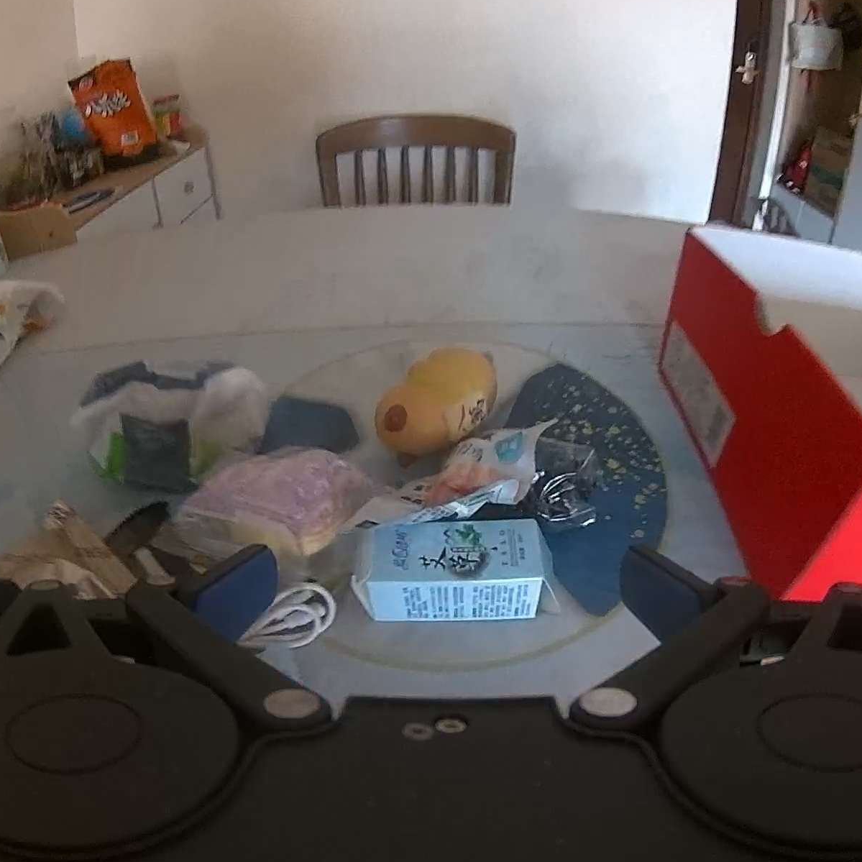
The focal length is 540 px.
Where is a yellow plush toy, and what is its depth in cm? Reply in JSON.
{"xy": [446, 395], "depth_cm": 26.5}
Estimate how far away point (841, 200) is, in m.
1.867
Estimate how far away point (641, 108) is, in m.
1.065
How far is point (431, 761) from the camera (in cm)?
4.8
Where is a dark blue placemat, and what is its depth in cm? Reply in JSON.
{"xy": [593, 418], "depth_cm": 31.8}
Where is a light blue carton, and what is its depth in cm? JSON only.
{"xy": [457, 570], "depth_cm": 19.9}
